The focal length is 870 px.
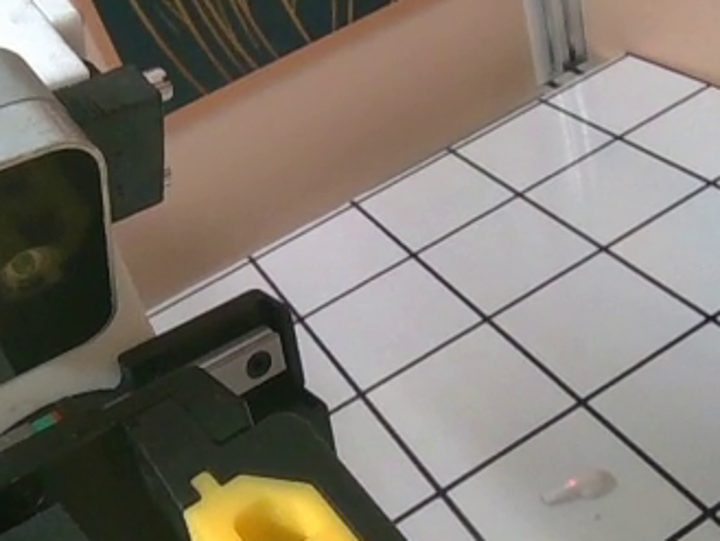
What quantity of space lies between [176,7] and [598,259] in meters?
0.381

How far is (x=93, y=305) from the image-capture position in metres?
0.124

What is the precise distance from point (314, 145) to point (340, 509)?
681 millimetres

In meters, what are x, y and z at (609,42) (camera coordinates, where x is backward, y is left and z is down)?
(-0.829, -0.237, -0.216)

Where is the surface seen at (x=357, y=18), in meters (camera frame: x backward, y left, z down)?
(-0.767, 0.002, -0.222)

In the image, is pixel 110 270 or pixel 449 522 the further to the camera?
pixel 449 522

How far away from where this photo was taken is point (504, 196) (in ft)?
2.268

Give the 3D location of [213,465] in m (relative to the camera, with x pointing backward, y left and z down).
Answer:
(-0.136, 0.023, 0.031)

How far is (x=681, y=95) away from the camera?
0.734m

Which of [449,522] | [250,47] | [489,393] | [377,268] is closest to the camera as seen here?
[449,522]

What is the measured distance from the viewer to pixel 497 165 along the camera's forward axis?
730 mm

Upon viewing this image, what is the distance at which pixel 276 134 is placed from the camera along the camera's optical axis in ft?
2.541

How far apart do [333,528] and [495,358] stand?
438mm

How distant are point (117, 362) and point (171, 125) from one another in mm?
593

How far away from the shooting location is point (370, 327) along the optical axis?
0.616 meters

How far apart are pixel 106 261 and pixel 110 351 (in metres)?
0.043

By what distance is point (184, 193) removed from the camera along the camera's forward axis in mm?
754

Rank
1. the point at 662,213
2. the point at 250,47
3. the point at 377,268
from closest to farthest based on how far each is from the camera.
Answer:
the point at 662,213 → the point at 377,268 → the point at 250,47

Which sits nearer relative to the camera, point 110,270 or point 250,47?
point 110,270

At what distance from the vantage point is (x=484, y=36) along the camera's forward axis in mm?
835

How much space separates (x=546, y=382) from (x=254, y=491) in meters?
0.421

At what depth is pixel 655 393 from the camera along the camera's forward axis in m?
0.501

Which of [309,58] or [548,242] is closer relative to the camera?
[548,242]
